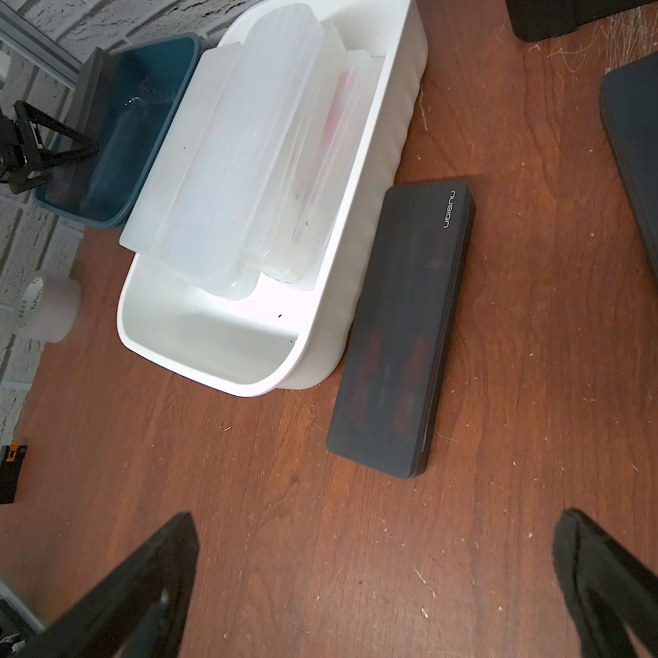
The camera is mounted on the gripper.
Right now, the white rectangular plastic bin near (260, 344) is 27.2 centimeters from the gripper tips.
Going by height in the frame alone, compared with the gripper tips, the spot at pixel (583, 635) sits lower.
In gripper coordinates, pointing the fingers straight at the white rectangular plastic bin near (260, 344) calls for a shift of 11.2 centimeters to the left and 8.1 centimeters down.
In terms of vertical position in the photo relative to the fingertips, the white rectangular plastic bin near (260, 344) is further up.
